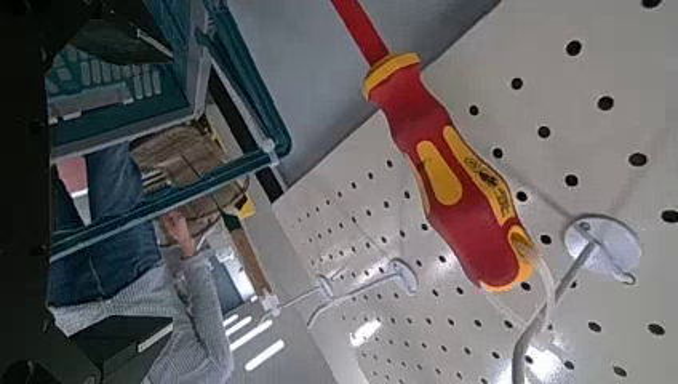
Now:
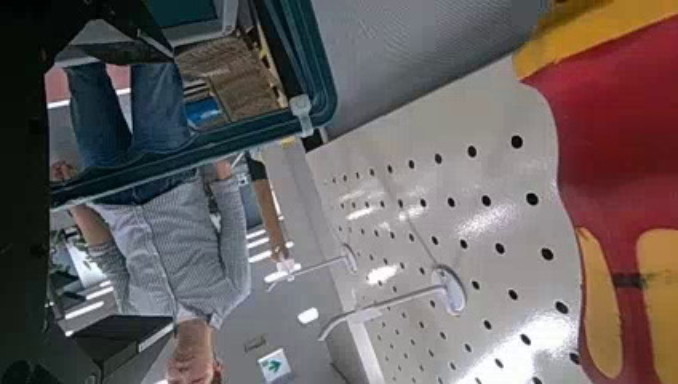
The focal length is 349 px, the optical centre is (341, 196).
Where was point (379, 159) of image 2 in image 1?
[331, 188]
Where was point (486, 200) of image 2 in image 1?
[408, 195]
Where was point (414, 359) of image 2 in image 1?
[396, 358]
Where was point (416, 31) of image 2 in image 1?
[338, 93]
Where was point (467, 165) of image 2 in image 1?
[389, 174]
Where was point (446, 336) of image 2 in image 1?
[412, 320]
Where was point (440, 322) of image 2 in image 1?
[405, 309]
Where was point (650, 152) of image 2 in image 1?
[409, 113]
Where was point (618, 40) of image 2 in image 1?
[386, 77]
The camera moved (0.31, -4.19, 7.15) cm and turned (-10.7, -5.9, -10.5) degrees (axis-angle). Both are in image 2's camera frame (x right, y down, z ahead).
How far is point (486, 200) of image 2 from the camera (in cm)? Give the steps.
Same point in image 1: (408, 195)
Lens distortion: small
Without the rotation = (408, 195) rotated by (10.7, 5.9, 10.5) degrees = (452, 145)
Shift in y = 145 - 200 = -55 px
Pixels from centre = 145 - 196 = -51 px
Depth = (focal length · move down - pixels from centre · move ahead) / shift = (349 · (-4.19) - (-51) · 7.15) / (-55) = (-1462.31 - (-364.65)) / (-55) = -1097.66 / (-55) = 20.0 cm
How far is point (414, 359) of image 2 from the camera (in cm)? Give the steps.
Same point in image 1: (396, 358)
Lens distortion: small
Without the rotation = (396, 358) rotated by (10.7, 5.9, 10.5) degrees = (405, 296)
Shift in y = 296 - 359 = -63 px
Pixels from centre = 296 - 196 = 100 px
Depth = (focal length · move down - pixels from centre · move ahead) / shift = (349 · (-4.19) - 100 · 7.15) / (-63) = (-1462.31 - 715) / (-63) = -2177.31 / (-63) = 34.6 cm
